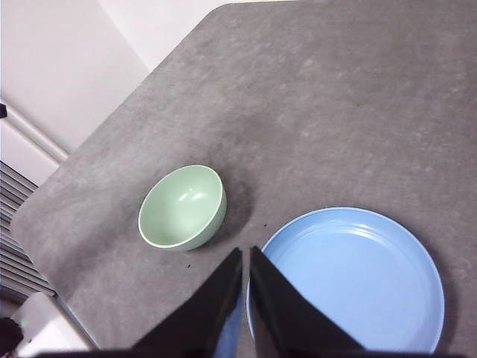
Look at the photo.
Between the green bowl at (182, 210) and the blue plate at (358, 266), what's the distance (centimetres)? Looks like 28.7 centimetres.
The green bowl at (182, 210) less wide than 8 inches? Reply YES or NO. YES
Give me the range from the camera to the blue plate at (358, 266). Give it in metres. The depth is 0.384 metres.
